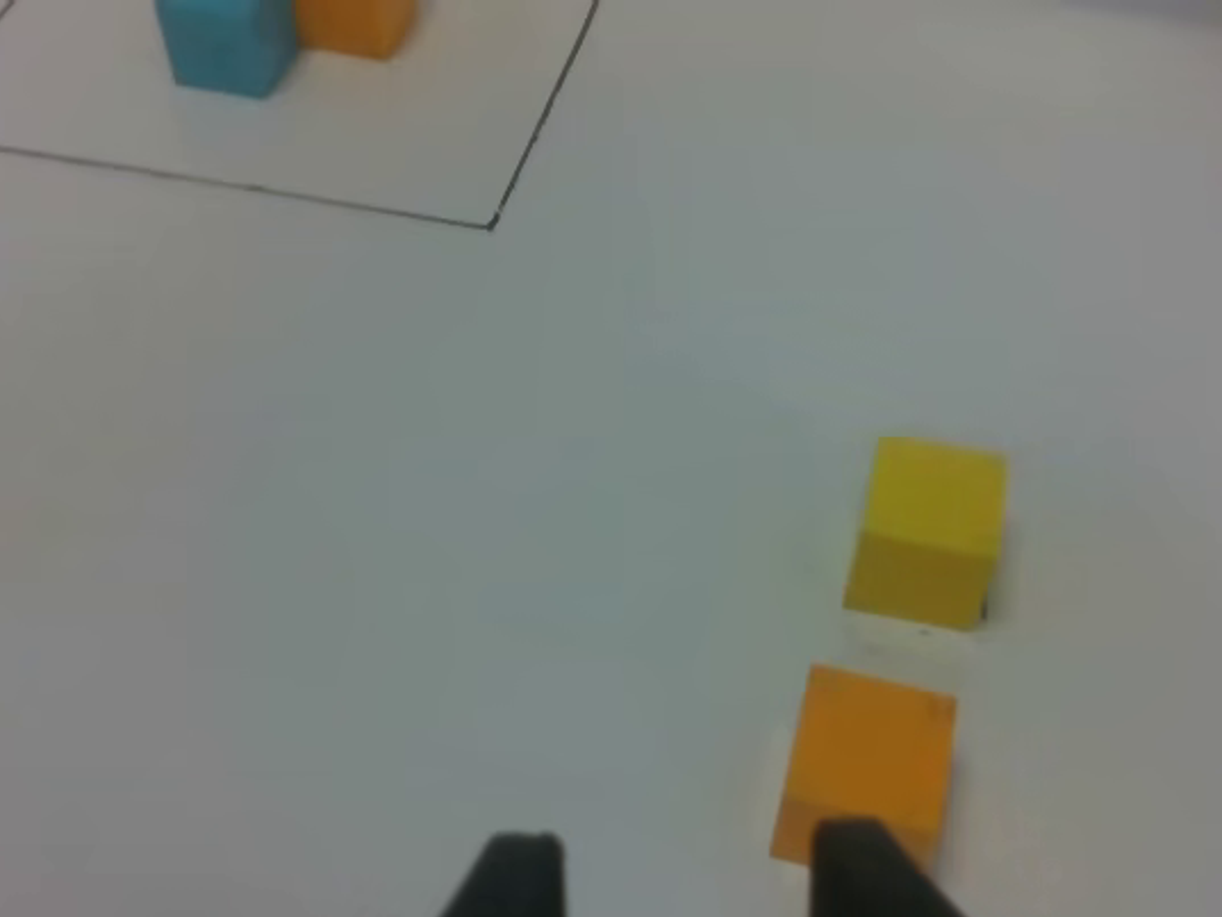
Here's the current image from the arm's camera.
**Given the location of the yellow block at pixel (929, 544), what camera-frame translation (left/right, up/down, forward/back) would bring the orange block at pixel (874, 738) to it?**
0.9 inches to the right, 2.0 inches up, 1.5 inches forward.

**Is the yellow block at pixel (929, 544) too wide for the fingers, given they open to 1.1 inches? Write 1 for yes and 0 for no.**
1

